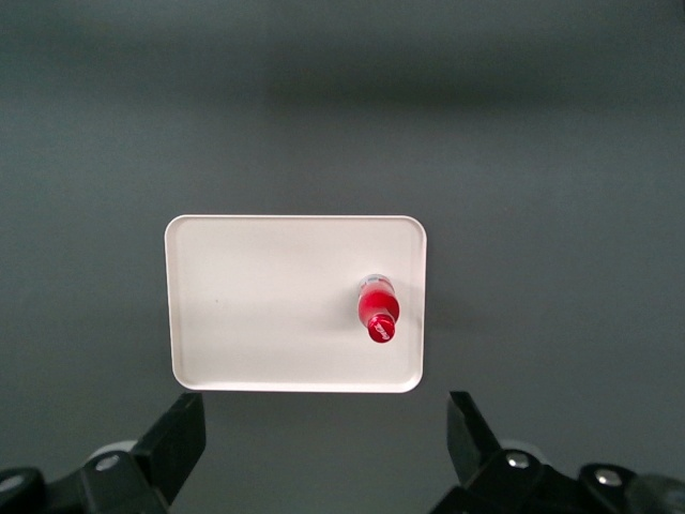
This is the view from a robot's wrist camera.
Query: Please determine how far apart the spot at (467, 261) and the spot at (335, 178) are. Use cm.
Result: 22.8 centimetres
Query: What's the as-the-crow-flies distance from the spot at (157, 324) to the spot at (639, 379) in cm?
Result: 74.4 centimetres
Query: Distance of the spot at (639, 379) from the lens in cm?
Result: 62.9 centimetres
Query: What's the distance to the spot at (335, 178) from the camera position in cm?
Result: 59.4 centimetres
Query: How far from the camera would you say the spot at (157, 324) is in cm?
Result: 62.5 centimetres
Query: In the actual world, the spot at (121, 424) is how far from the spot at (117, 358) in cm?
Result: 11.0 centimetres
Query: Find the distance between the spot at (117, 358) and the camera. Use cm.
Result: 63.2 centimetres
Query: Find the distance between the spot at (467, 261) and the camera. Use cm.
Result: 60.8 centimetres
